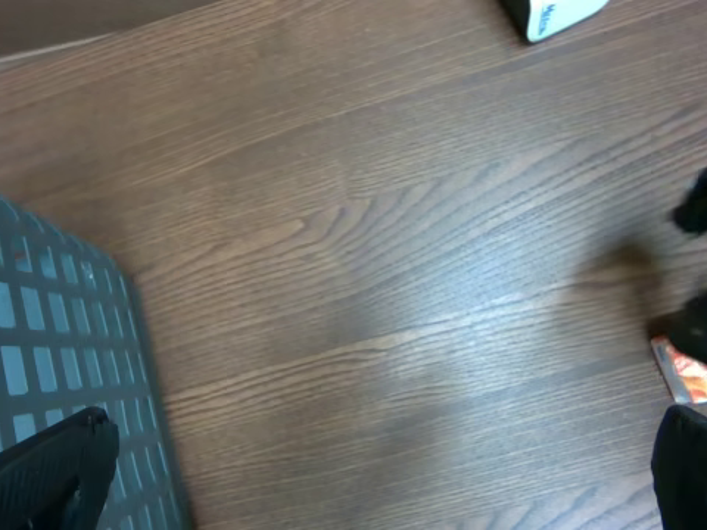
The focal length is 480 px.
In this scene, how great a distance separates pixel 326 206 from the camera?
0.442 meters

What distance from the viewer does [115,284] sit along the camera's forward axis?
40.2 centimetres

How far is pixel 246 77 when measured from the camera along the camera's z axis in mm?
476

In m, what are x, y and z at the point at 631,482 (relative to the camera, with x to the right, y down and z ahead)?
(0.222, 0.174, 0.371)

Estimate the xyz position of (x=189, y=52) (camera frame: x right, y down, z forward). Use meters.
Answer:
(-0.166, -0.216, 0.489)

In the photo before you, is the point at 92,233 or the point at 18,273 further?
the point at 92,233

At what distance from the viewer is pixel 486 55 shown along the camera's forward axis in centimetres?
44.7

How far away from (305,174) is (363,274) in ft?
0.360

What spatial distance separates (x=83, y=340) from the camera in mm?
320

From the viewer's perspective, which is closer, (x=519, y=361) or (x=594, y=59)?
(x=519, y=361)

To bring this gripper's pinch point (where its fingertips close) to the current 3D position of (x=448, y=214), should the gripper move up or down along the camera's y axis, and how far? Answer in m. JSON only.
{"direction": "up", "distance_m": 0.079}

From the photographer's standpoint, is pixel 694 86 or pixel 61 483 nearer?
pixel 61 483

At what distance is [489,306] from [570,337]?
0.071 meters

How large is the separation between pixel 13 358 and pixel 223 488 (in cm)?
22.4

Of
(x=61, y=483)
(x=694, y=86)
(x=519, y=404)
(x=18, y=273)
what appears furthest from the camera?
(x=694, y=86)

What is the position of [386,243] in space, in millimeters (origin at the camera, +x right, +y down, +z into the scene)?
(30, -19, 429)

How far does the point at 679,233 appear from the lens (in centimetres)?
39.7

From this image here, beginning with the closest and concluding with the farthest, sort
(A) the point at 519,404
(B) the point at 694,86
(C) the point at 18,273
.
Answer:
(C) the point at 18,273 → (A) the point at 519,404 → (B) the point at 694,86

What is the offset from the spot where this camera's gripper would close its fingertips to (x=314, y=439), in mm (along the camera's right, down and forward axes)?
(-35, 115, 313)

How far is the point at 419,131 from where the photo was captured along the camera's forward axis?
44.3cm

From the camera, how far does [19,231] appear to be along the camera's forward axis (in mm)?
292

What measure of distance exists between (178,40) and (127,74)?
2.48 inches

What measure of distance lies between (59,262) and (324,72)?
287 mm

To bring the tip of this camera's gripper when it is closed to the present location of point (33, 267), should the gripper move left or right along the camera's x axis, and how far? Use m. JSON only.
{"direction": "left", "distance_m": 0.195}

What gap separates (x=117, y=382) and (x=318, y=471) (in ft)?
0.579

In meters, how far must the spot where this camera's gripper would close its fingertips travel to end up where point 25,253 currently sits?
0.282

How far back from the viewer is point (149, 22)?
503 millimetres
